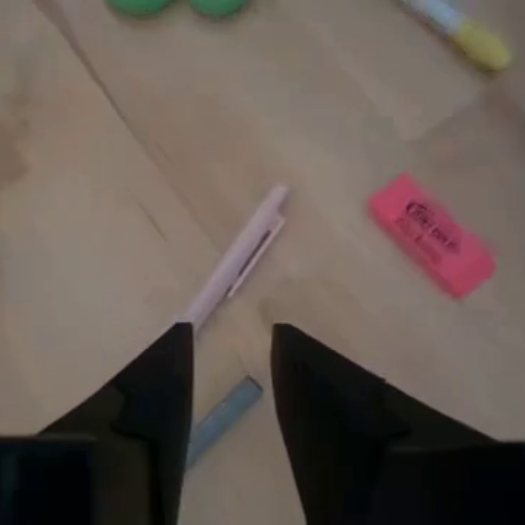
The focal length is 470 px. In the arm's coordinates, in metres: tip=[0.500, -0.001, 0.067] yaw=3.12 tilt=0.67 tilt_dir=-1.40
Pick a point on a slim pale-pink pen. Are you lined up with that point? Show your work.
Slim pale-pink pen: at (235, 273)
Spot straight below the gripper: (255, 374)
Gap right in the picture ≈ -0.007 m
Gap up in the picture ≈ 0.039 m
Picture right, in the arm's axes = (cos(yaw), sin(yaw)) = (cos(3.12), sin(3.12)) = (-1.000, 0.022)
Picture up, in the arm's axes = (-sin(yaw), cos(yaw)) = (-0.022, -1.000)
Move = gap right × picture right + gap up × picture up = -0.007 × (-1.000, 0.022) + 0.039 × (-0.022, -1.000) = (0.006, -0.039) m
New position = tip + move = (0.500, -0.001) + (0.006, -0.039) = (0.506, -0.040) m
Length of the move = √(0.006² + (-0.039)²) = 0.039 m
Lined up (within 0.02 m)? 0.039 ≥ 0.02, so no
